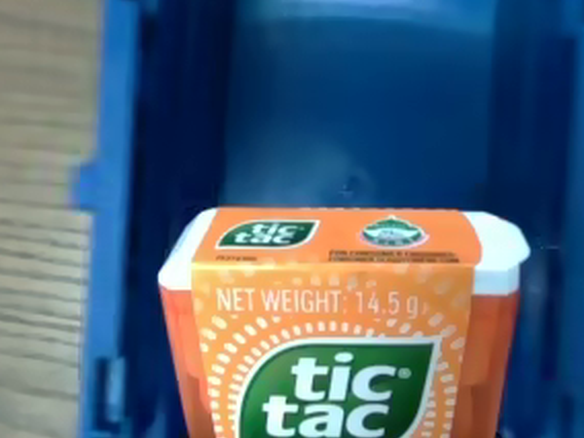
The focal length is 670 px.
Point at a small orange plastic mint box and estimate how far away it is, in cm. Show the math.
Position in the image: (340, 307)
Opposite edges: (184, 400), (498, 400)
Span in the image = 498 - 184 = 314 px
Real span ≈ 3.4 cm
Distance = focal length × real span / span in the image = 670 × 3.4 / 314 = 7.3 cm
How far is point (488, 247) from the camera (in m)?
0.069
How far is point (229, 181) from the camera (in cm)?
20.7
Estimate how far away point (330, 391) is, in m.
0.069
